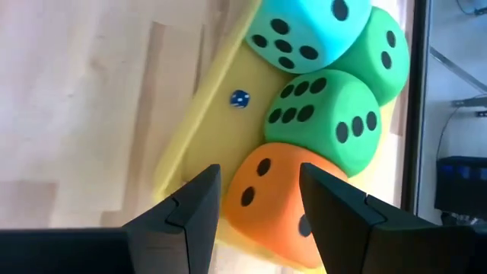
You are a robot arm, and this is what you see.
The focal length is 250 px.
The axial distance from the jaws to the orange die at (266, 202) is 5.8 centimeters.
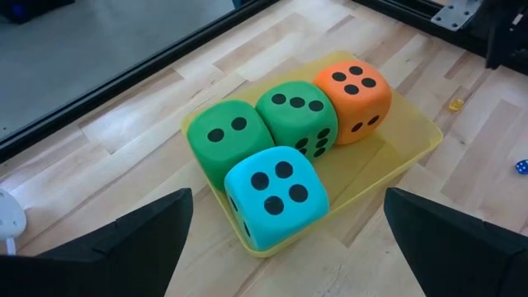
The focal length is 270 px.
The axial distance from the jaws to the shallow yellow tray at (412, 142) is 25.5 centimeters.
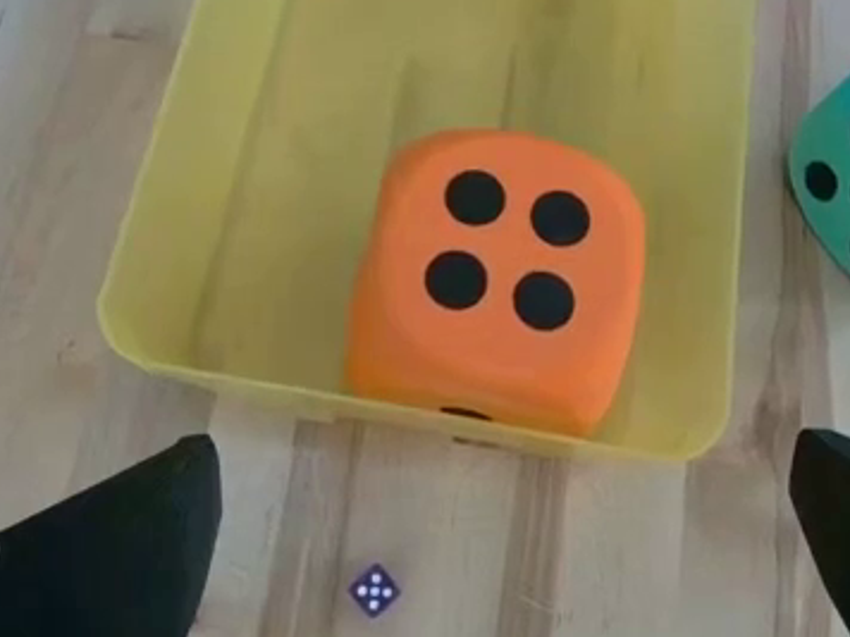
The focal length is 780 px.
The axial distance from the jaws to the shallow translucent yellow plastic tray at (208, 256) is 19.2 centimeters.
